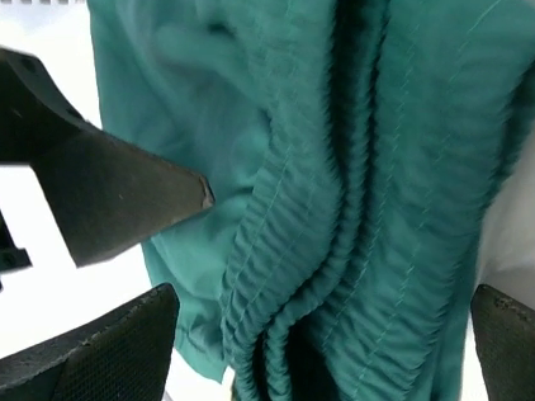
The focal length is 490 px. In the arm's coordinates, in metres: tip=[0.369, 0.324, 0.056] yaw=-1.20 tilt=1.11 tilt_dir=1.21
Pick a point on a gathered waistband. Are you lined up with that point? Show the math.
Gathered waistband: at (382, 230)
Where the gripper would land if it went straight down: (379, 304)
Error right in the picture ≈ -0.001 m
Error up in the picture ≈ 0.024 m
Picture right, in the arm's axes = (cos(yaw), sin(yaw)) = (cos(-1.20), sin(-1.20)) = (0.362, -0.932)
Picture up, in the arm's axes = (-sin(yaw), cos(yaw)) = (0.932, 0.362)
Move = error right × picture right + error up × picture up = -0.001 × (0.362, -0.932) + 0.024 × (0.932, 0.362) = (0.022, 0.010) m
New position = tip + move = (0.369, 0.324) + (0.022, 0.010) = (0.391, 0.334) m
Length of the move = √(0.022² + 0.010²) = 0.024 m
Lined up (within 0.02 m)? 0.024 ≥ 0.02, so no
